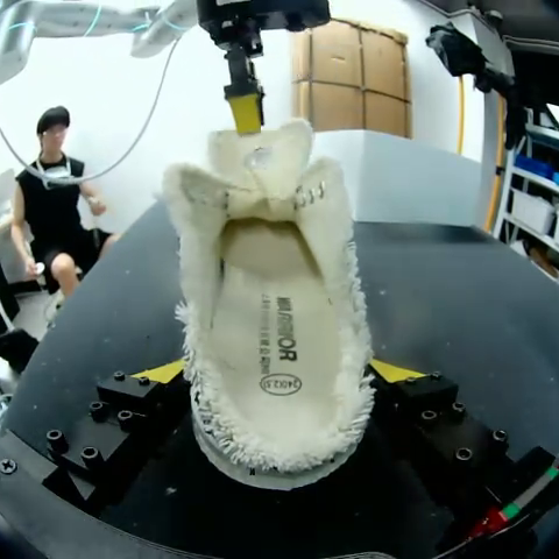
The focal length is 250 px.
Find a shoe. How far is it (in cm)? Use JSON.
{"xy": [273, 311], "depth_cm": 13.2}
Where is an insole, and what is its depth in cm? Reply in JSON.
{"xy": [275, 338], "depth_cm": 11.9}
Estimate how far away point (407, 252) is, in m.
0.270
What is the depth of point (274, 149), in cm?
15.9
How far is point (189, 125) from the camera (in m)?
1.195
